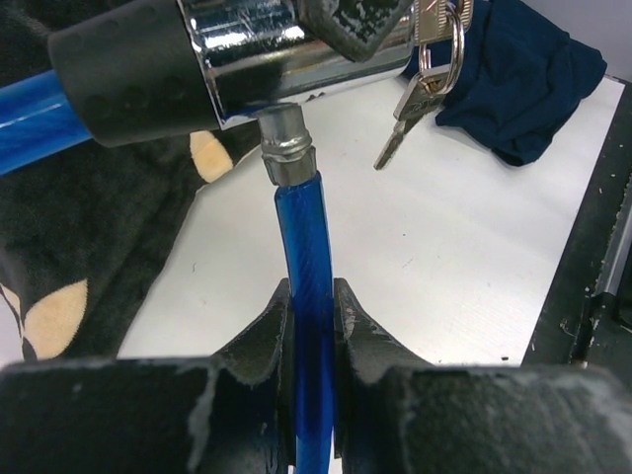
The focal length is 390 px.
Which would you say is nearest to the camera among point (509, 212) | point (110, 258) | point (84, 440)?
point (84, 440)

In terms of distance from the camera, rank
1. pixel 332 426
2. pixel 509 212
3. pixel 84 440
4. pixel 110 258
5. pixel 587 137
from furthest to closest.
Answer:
pixel 587 137 > pixel 509 212 > pixel 110 258 > pixel 332 426 > pixel 84 440

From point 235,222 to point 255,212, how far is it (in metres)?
0.02

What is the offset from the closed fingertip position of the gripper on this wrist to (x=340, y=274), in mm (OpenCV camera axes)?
(20, 18, 229)

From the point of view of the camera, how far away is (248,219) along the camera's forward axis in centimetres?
40.6

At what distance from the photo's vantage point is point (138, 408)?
0.03 meters

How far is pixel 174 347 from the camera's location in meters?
0.34

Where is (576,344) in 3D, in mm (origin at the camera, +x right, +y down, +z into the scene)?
(237, 101, 356)

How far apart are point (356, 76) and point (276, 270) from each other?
1.047ft

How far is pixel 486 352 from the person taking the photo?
0.34 meters

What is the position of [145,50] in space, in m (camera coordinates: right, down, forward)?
(-0.027, -0.029, 0.059)

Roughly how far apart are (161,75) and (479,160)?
0.44 meters

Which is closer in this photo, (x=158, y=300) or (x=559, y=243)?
(x=158, y=300)

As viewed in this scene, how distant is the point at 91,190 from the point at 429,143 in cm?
35.2

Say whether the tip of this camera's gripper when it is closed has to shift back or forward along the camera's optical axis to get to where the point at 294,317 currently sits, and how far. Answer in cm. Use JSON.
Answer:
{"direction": "back", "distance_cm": 4.6}

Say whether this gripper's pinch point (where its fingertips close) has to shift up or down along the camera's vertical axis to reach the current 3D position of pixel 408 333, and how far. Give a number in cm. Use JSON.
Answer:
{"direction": "down", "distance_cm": 6.9}

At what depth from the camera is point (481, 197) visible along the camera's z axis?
0.42m

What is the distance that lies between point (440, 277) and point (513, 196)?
0.13m

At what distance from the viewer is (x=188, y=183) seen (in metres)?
0.38

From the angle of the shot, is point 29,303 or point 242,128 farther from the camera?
point 242,128

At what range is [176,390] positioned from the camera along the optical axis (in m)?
0.03

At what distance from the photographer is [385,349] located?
81 millimetres

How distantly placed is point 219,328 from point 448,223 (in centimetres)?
25.3

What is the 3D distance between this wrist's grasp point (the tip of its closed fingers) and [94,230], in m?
0.23

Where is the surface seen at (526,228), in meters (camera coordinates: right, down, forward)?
(0.215, -0.008, 0.403)

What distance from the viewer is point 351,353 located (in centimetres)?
7.9

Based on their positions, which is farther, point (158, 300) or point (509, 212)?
point (509, 212)
